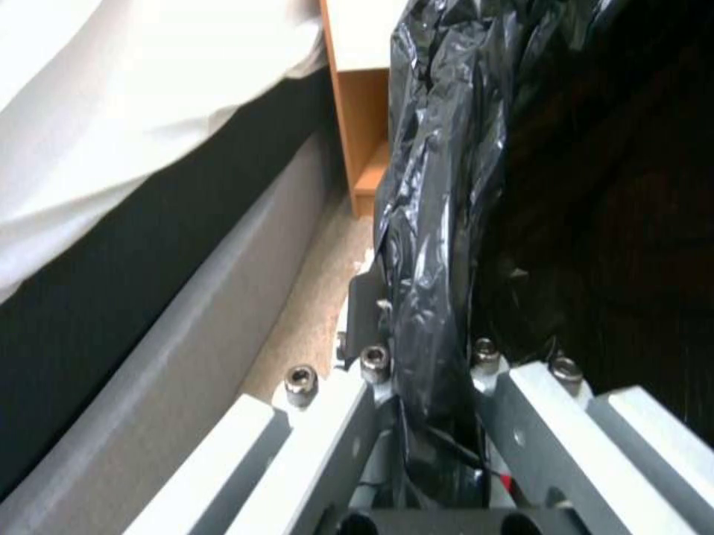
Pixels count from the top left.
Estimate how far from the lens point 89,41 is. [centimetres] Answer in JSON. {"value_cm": 32.9}
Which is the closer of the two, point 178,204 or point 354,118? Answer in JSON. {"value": "point 178,204"}
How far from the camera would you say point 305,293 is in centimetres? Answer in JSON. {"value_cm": 71.6}
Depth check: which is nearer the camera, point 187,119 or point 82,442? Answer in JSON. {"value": "point 82,442"}
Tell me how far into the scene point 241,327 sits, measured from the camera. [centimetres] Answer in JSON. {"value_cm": 59.1}
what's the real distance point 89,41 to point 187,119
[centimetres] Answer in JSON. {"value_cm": 12.7}
